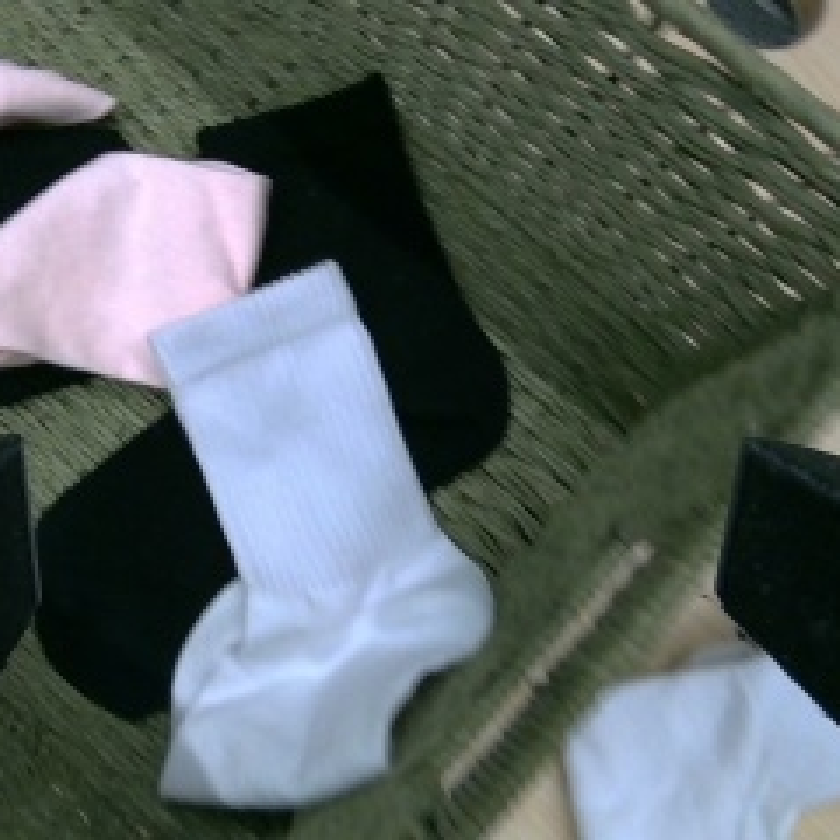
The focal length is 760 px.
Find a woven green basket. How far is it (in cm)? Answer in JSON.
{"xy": [705, 253], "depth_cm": 22.4}
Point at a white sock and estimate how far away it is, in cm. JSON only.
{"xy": [355, 607], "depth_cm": 24.9}
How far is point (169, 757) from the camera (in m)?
0.239
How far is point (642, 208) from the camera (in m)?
0.229
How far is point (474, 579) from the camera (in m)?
0.245
